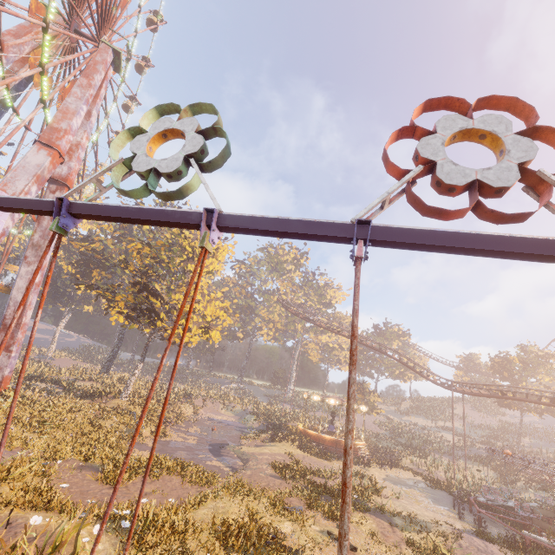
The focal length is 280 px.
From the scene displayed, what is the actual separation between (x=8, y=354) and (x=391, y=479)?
31.1m

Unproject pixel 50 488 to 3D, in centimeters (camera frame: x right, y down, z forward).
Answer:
(-738, 687, 903)

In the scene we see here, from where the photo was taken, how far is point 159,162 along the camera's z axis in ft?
8.01

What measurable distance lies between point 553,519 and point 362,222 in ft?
95.1

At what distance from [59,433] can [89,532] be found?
40.6ft

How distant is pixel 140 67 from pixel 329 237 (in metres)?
50.5

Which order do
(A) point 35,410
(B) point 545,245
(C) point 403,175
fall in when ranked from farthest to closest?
(A) point 35,410, (C) point 403,175, (B) point 545,245

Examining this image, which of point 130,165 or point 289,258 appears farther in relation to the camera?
point 289,258

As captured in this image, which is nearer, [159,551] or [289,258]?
[159,551]

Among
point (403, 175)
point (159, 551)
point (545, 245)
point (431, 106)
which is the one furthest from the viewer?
point (159, 551)

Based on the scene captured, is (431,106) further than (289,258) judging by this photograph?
No

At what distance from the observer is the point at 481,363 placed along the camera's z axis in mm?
65312

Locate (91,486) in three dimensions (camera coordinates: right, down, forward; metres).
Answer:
(-6.96, 7.81, 10.39)

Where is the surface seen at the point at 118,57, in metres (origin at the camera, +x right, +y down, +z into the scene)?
(-13.14, -18.16, 22.92)

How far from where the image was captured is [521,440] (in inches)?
1821

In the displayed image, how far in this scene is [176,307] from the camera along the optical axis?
27891 mm

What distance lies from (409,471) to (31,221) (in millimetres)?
98077

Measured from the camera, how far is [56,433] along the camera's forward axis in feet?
53.7

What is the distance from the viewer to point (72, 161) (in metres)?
20.9

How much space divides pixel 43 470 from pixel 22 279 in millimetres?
15796

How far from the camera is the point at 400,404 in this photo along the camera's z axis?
69.5 meters

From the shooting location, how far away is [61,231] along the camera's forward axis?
2.39 m

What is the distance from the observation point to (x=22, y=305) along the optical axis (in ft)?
7.05
